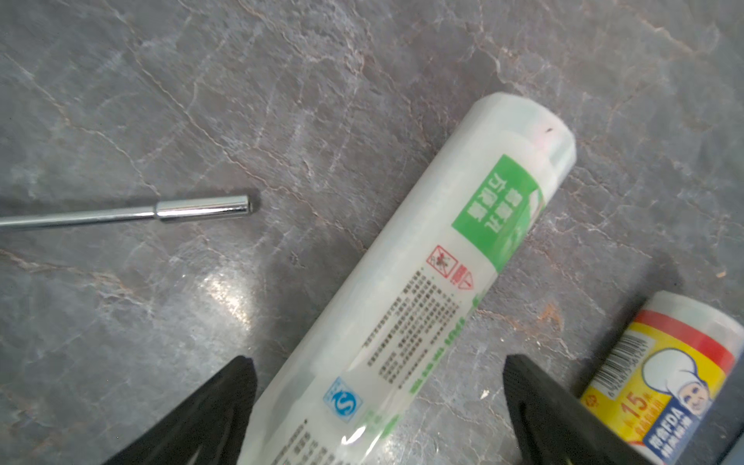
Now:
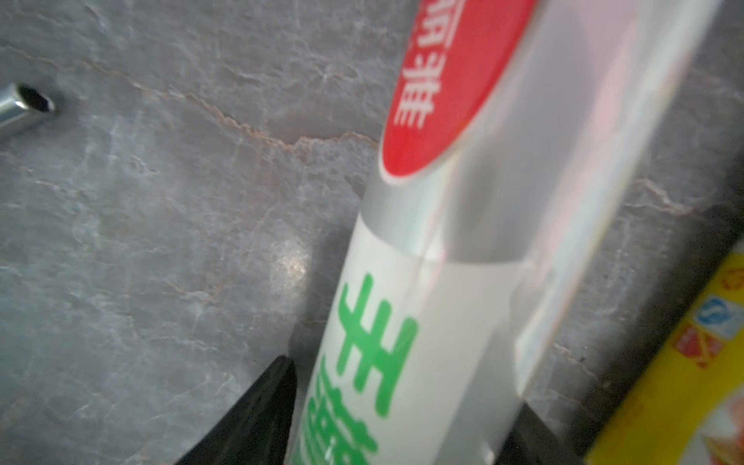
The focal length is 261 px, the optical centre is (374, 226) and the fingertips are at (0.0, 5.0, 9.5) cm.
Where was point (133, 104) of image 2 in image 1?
[307, 223]
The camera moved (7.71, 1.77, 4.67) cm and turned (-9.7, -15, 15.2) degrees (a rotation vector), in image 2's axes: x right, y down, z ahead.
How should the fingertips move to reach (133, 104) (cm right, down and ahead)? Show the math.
In image 1: (307, 223)
Lens distortion: small
Without the rotation = (307, 223) rotated by (9.7, 15, -15.2) degrees = (371, 188)
Shift in x = 371 - 133 = 238 px
Pixels from centre = 371 - 374 = -3 px
Depth = (focal length * move right - pixels from centre * move ahead) / shift = (261 * 7.71 - (-3) * 4.67) / 238 = (2012.31 - (-14.01)) / 238 = 2026.32 / 238 = 8.5 cm
Right of the camera ~ -7.9 cm
Down from the camera ~ -3.7 cm
Offset = (right, down, depth) - fingertips = (-7.9, -3.7, 8.5) - (0.0, 5.0, 9.5) = (-7.9, -8.7, -1.0) cm
Is that point where the fingertips would close? no
